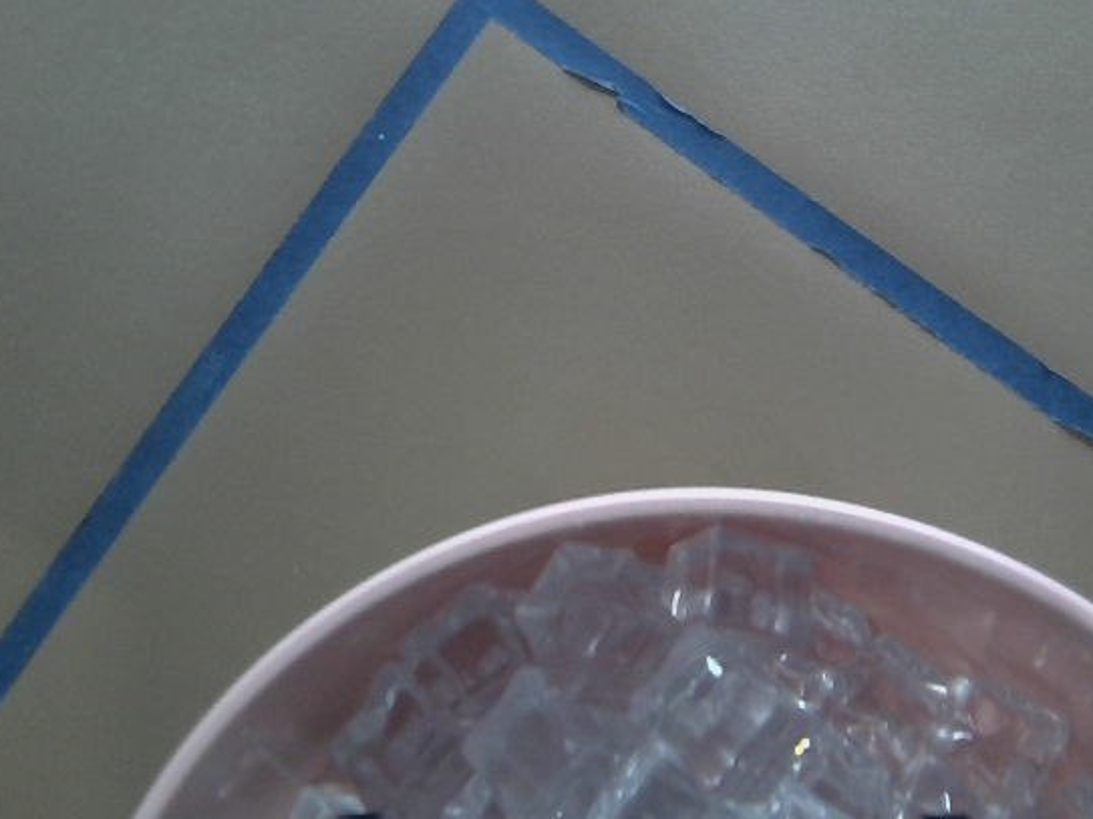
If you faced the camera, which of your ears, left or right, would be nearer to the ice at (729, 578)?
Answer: left
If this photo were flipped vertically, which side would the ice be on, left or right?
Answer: right
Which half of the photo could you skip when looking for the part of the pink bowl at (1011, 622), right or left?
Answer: left
